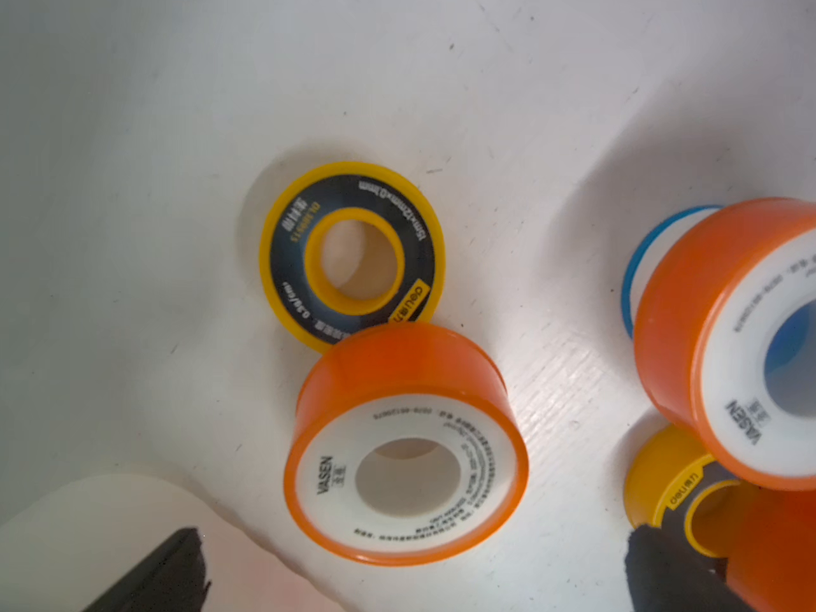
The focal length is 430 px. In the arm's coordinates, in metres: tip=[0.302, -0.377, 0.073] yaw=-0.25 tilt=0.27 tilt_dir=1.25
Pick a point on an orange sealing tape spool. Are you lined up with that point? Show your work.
Orange sealing tape spool: pixel (392, 500)
Where the gripper would land: (428, 453)
Error right in the image: about -0.011 m
Error up in the image: about -0.012 m
Image right, in the arm's axes = (cos(yaw), sin(yaw)) = (cos(-0.25), sin(-0.25)) = (0.969, -0.247)
Image up, in the arm's axes = (-sin(yaw), cos(yaw)) = (0.247, 0.969)
Move = error right * image right + error up * image up = -0.011 * (0.969, -0.247) + (-0.012) * (0.247, 0.969) = (-0.014, -0.009) m
Goal = tip + move = (0.302, -0.377) + (-0.014, -0.009) = (0.288, -0.386) m
Length of the move = sqrt((-0.014)^2 + (-0.009)^2) = 0.017 m
Lined up (within 0.02 m)? 0.017 < 0.02, so yes
